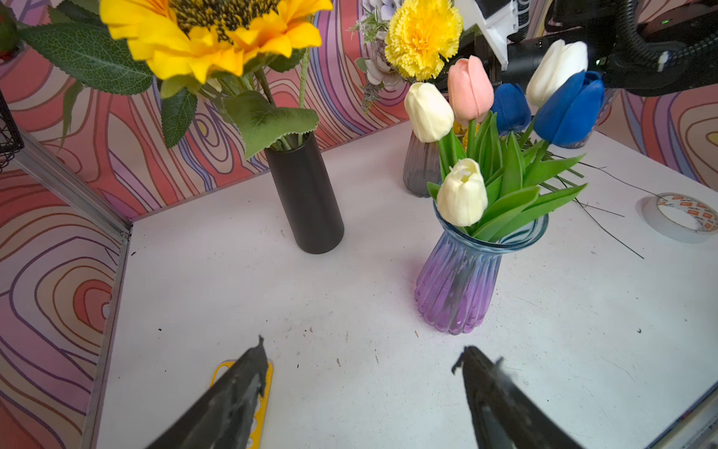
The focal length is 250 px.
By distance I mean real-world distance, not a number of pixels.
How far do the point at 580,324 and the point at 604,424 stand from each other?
0.113 metres

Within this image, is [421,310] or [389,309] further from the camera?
[389,309]

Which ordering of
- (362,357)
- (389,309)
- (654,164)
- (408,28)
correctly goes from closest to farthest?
(408,28) → (362,357) → (389,309) → (654,164)

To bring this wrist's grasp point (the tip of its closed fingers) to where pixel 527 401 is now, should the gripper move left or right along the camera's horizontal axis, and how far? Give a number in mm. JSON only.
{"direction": "right", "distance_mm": 45}

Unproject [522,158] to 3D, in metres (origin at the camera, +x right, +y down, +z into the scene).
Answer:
(0.132, -0.047, 0.204)

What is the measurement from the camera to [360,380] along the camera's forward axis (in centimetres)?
34.6

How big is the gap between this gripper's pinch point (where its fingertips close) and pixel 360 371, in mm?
298

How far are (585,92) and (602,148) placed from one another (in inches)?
24.23

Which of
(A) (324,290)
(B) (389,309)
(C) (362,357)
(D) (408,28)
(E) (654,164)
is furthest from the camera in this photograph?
(E) (654,164)

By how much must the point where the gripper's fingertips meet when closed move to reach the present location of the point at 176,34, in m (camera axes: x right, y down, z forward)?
(-0.073, -0.120, 0.004)

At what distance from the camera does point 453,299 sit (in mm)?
308

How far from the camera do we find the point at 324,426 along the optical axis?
32.0 cm

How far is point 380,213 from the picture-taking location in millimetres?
528

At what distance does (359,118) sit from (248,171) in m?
0.328

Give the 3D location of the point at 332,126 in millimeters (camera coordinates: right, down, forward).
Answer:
(-77, -239, 680)

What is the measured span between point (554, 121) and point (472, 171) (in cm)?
6.5

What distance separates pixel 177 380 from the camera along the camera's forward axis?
0.367 meters

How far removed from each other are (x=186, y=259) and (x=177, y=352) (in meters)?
0.173

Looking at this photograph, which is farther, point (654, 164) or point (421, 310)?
point (654, 164)

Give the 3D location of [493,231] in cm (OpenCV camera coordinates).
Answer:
(11.1, 0.8, 20.9)

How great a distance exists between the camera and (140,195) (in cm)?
58.0

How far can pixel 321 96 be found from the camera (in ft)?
2.051

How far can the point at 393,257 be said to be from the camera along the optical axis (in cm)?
46.0

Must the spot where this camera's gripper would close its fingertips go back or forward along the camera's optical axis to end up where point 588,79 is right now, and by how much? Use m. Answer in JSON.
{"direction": "forward", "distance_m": 0.062}

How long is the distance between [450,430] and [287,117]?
371 mm

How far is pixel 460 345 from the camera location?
36.2 centimetres

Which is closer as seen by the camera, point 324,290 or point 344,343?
point 344,343
